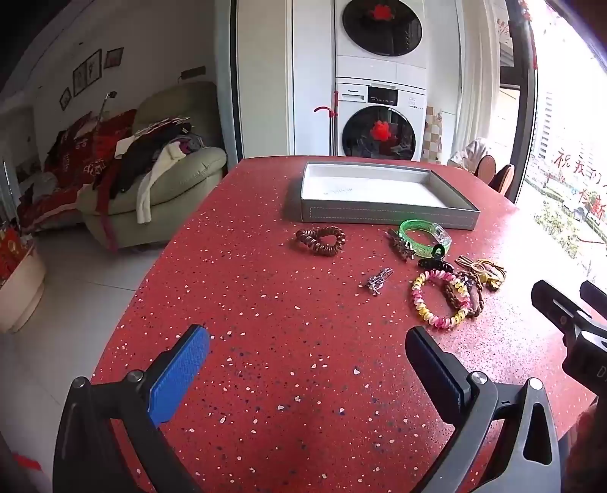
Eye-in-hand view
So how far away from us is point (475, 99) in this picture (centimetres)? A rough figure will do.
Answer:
88 centimetres
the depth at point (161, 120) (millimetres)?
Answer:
1179 millimetres
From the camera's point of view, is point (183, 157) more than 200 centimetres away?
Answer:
no
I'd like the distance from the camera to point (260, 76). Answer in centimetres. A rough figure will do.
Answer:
91 centimetres
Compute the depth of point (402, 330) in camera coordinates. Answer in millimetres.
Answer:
185 millimetres
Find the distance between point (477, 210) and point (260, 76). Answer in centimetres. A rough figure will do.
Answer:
116 centimetres
